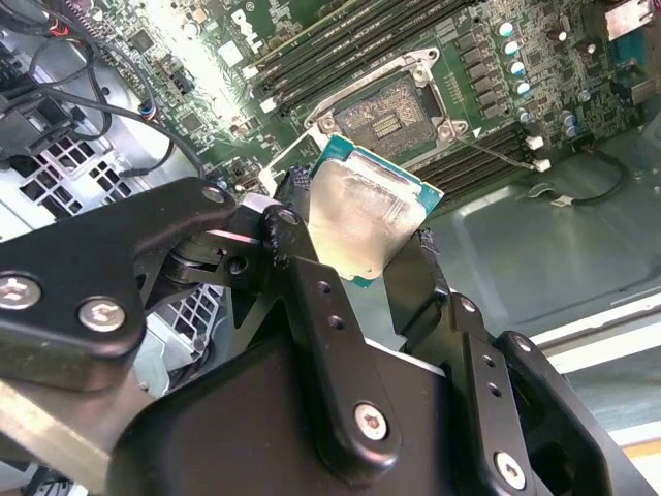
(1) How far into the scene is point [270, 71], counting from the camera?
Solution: Approximately 10.7 inches.
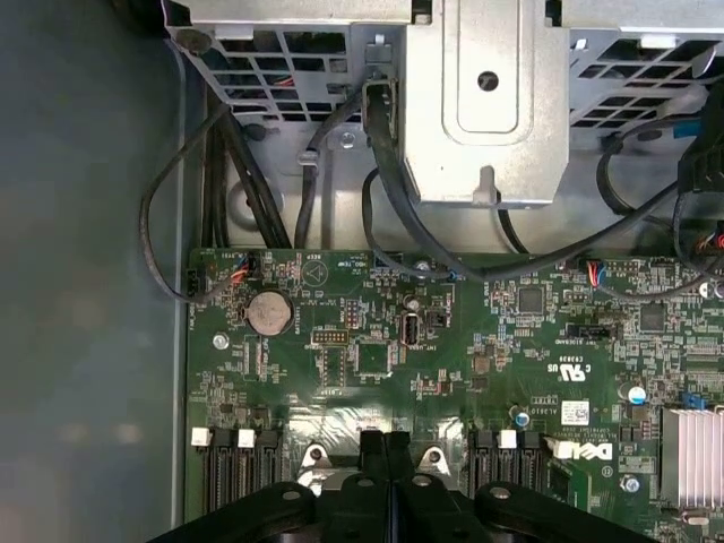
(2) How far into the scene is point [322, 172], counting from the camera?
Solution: Approximately 9.0 inches.
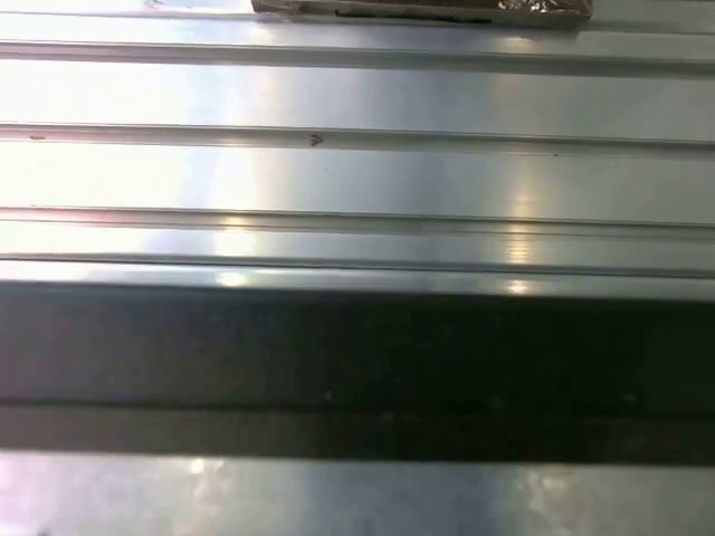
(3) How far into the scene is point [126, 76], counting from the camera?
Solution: Approximately 8.2 inches.
